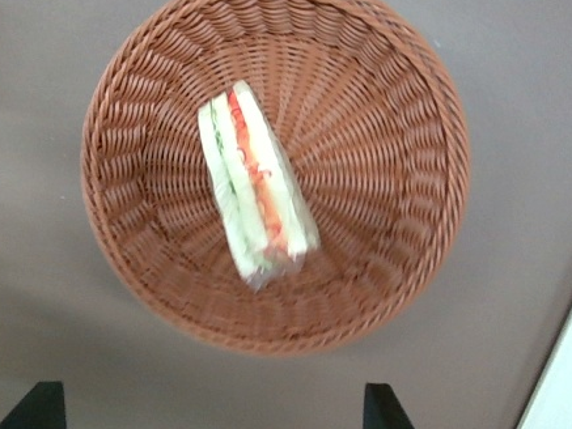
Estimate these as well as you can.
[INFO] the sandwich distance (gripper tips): 19.3 centimeters
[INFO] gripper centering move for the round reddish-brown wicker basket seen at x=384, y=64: 10.8 centimeters right and 13.6 centimeters up
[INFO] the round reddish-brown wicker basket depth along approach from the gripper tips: 23.8 centimeters
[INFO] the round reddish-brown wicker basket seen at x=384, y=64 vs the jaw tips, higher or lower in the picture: higher
